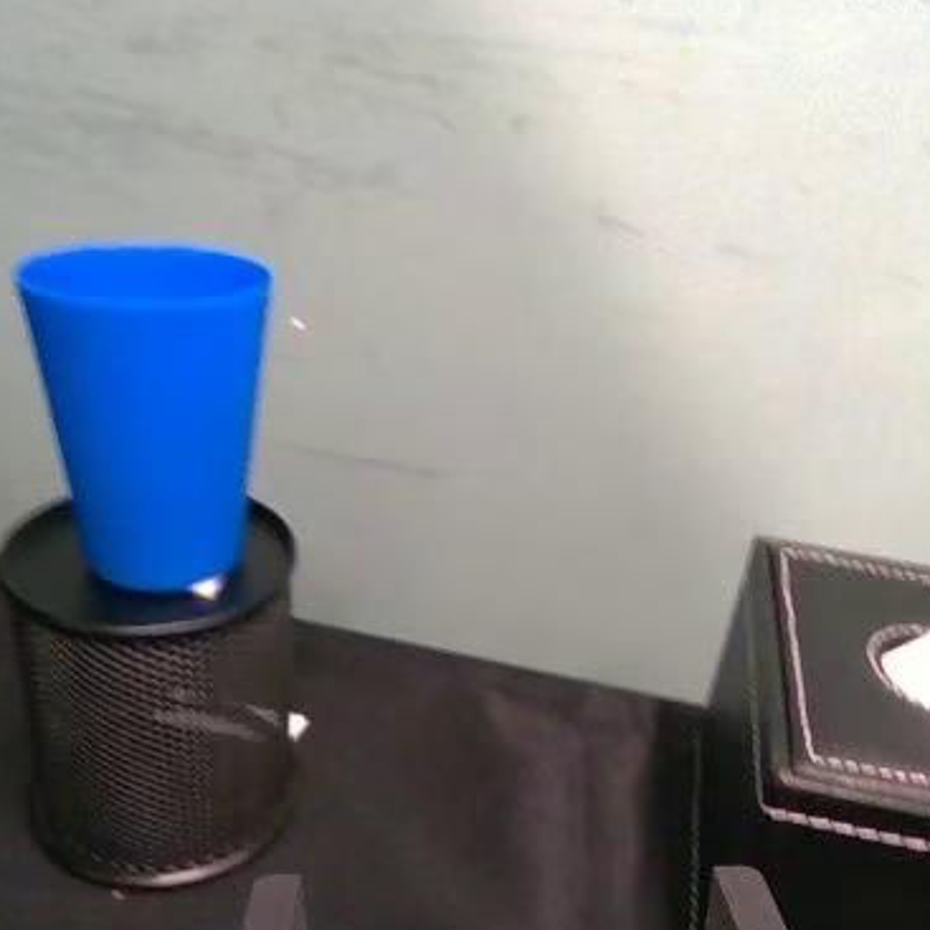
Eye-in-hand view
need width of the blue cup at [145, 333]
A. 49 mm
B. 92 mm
A.
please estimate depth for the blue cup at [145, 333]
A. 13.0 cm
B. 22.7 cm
B.
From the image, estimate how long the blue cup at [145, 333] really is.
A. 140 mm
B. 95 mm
B.
